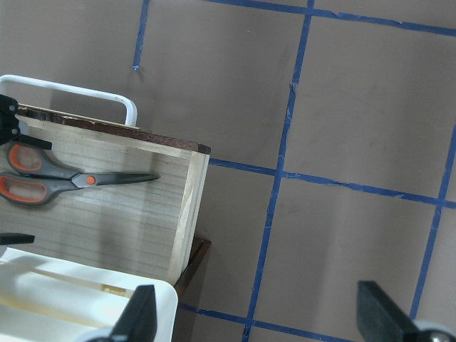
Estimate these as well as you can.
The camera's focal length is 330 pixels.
Query: Tell me whether the white bar handle located at x=132, y=112 is left or right of the end effector. Return JSON.
Result: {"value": "left"}
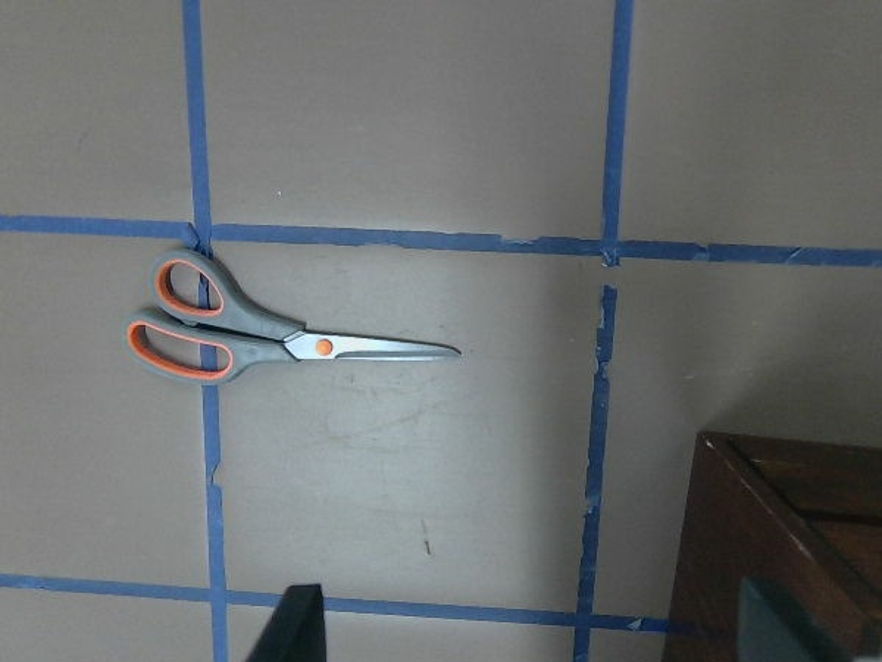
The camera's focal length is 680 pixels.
Query: Tell me whether the scissors located at x=253, y=337 is left or right of the end effector. Return JSON.
Result: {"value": "left"}
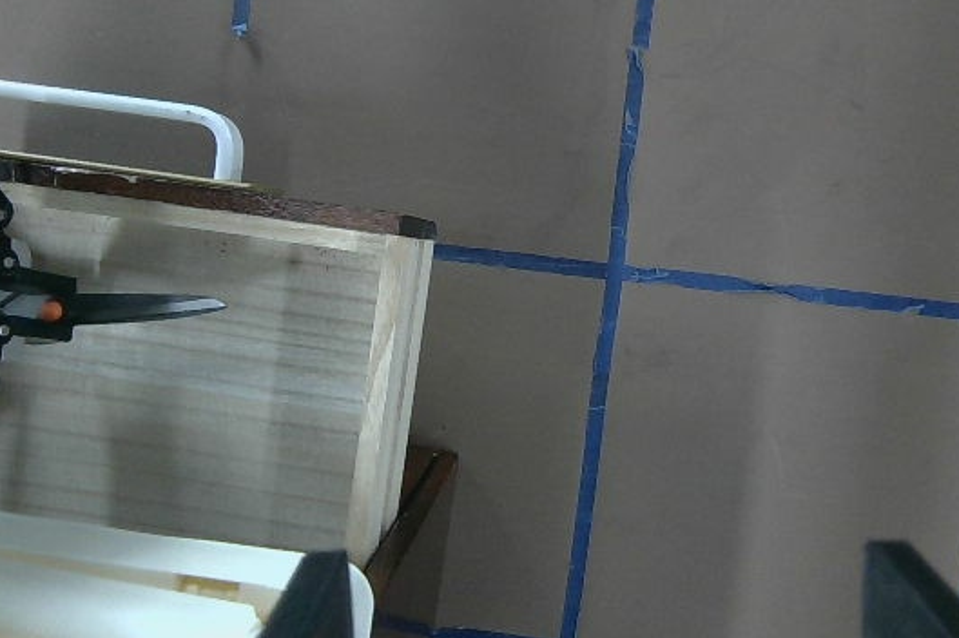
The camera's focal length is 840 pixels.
Query: Tell me whether the white bar handle located at x=231, y=144 is left or right of the end effector. Return JSON.
Result: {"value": "left"}
